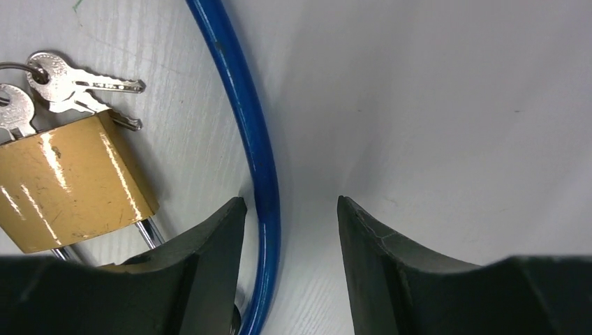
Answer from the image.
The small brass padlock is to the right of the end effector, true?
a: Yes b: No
b

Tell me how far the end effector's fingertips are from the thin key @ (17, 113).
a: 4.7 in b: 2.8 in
a

